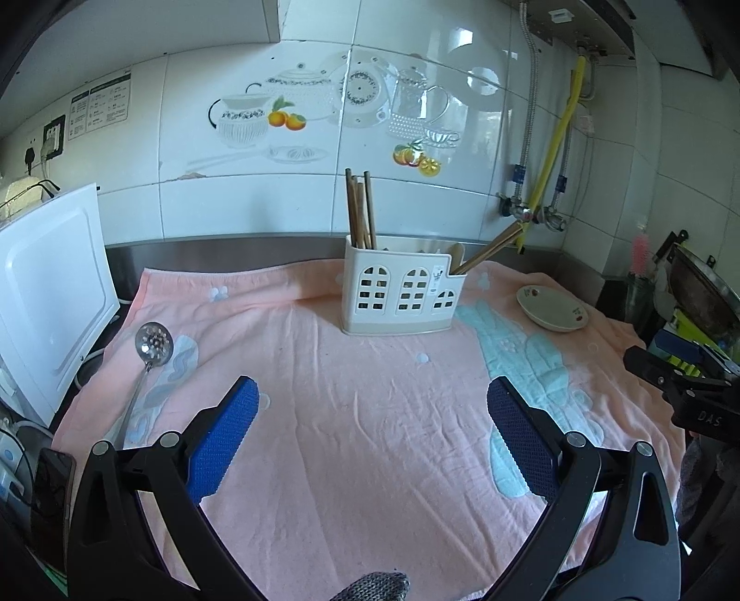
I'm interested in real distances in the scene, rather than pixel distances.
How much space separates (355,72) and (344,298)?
0.386 m

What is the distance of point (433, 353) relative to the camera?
424 mm

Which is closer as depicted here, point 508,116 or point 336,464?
point 336,464

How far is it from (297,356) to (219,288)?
214 millimetres

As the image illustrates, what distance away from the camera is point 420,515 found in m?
0.206

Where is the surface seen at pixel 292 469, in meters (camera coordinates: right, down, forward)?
(-0.079, 0.168, 0.235)

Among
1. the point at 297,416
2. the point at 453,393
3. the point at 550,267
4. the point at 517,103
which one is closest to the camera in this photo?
the point at 297,416

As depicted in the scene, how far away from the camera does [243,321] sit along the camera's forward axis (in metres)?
0.421

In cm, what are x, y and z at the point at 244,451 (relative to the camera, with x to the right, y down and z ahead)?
(-13.2, 15.6, 24.0)

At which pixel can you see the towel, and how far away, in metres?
[371,463], 0.256 metres

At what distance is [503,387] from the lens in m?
0.096

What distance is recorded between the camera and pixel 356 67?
364 millimetres

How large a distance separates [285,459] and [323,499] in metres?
0.058

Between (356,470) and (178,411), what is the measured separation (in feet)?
0.701

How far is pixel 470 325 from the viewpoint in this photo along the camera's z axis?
1.656ft

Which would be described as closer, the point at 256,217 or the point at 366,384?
the point at 366,384

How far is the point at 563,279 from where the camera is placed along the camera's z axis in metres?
0.678

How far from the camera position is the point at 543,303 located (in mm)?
594
